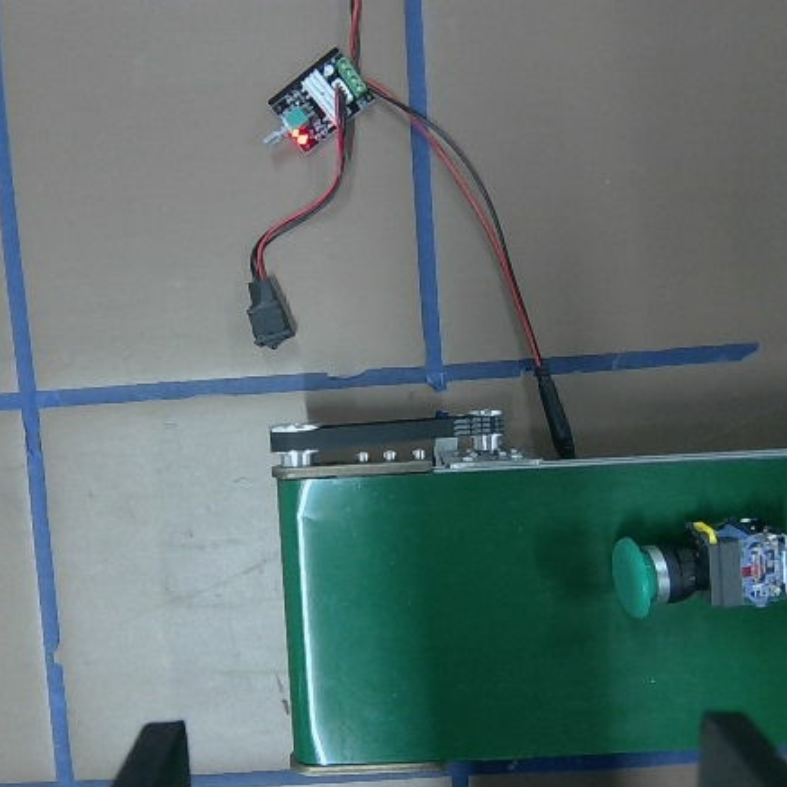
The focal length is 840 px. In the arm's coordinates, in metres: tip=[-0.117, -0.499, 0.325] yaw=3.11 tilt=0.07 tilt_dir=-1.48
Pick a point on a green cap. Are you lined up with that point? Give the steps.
Green cap: at (633, 571)
Spot straight below the gripper: (406, 527)
Gap right in the image ~ 0.107 m
Gap up in the image ~ -0.021 m
Image right, in the arm's axes = (cos(yaw), sin(yaw)) = (cos(3.11), sin(3.11)) = (-1.000, 0.032)
Image up, in the arm's axes = (-sin(yaw), cos(yaw)) = (-0.032, -1.000)
Move = gap right * image right + gap up * image up = 0.107 * (-1.000, 0.032) + (-0.021) * (-0.032, -1.000) = (-0.106, 0.024) m
New position = tip + move = (-0.117, -0.499) + (-0.106, 0.024) = (-0.223, -0.475) m
Length of the move = sqrt((-0.106)**2 + 0.024**2) = 0.109 m
Lined up (within 0.02 m)? 0.109 >= 0.02, so no
